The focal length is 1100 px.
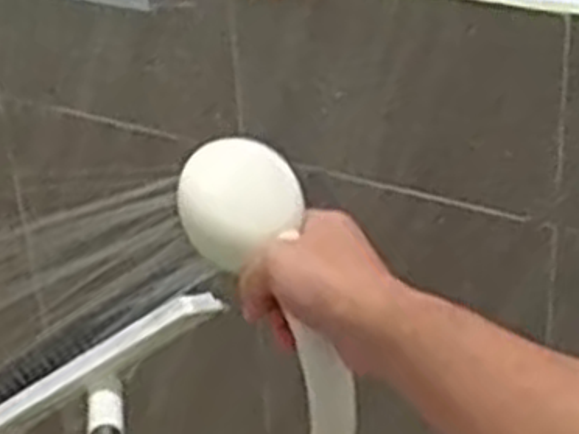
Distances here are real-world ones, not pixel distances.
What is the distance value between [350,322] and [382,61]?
0.316 meters

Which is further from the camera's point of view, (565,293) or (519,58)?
(565,293)

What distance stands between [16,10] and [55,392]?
368mm

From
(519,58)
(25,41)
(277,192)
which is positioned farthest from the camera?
(25,41)

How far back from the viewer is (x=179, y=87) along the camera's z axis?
98.4 centimetres

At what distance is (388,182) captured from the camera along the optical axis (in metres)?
0.915

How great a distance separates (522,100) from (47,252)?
1.873 ft

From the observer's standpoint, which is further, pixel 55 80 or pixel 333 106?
pixel 55 80

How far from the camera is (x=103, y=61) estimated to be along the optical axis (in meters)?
1.026

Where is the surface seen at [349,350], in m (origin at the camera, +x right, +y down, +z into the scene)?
(0.034, 0.076, 0.628)

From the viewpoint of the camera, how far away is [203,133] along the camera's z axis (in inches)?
39.07

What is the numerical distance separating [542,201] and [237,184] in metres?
0.274

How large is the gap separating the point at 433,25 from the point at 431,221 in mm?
178

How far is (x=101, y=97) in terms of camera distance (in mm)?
1048

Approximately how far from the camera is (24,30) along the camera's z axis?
41.81 inches

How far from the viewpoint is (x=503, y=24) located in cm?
78.3

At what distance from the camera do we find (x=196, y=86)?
0.971 metres

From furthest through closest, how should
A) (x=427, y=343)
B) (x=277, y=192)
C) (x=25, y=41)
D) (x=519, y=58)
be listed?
(x=25, y=41), (x=519, y=58), (x=277, y=192), (x=427, y=343)

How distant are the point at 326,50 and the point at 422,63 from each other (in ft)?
0.276

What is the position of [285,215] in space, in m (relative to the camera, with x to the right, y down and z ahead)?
(-0.002, -0.001, 0.693)

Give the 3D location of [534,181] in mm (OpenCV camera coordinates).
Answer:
(190, -28, 837)

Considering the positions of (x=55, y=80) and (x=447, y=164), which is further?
(x=55, y=80)

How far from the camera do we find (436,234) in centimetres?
92.1
